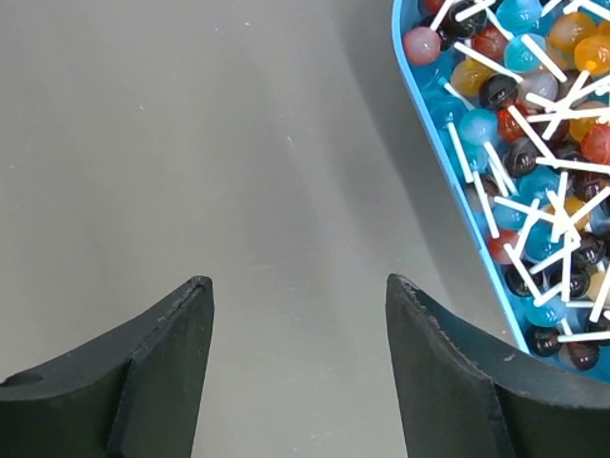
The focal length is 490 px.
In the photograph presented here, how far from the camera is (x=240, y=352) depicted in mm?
247

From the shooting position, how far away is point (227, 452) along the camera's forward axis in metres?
0.26

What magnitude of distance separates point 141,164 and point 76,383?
18.6 centimetres

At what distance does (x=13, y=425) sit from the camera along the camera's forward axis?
1.90 inches

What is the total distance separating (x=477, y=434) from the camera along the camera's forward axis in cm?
7.3

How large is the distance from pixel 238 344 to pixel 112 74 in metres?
0.15

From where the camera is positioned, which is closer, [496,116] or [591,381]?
[591,381]

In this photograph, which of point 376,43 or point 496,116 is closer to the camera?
point 496,116

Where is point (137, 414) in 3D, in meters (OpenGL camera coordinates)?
(-0.029, -0.032, -0.083)

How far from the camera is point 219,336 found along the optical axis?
0.813 ft

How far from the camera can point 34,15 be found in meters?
0.24

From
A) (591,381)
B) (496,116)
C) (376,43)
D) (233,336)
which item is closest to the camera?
(591,381)

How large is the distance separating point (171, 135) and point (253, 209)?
54 mm

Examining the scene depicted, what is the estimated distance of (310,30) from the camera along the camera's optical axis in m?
0.21

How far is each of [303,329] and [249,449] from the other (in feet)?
0.24

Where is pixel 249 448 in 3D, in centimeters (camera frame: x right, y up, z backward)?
(-2.9, -11.4, -25.5)

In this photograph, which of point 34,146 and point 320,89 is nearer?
point 320,89

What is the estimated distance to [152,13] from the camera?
22.8 centimetres

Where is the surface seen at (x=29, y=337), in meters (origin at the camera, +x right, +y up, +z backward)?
(-0.156, -0.062, -0.273)

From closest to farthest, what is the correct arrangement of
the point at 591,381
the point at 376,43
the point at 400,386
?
1. the point at 591,381
2. the point at 400,386
3. the point at 376,43

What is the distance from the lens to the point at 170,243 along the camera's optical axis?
0.24m

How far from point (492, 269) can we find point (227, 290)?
126 millimetres

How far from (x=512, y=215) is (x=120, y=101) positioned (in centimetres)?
18.7
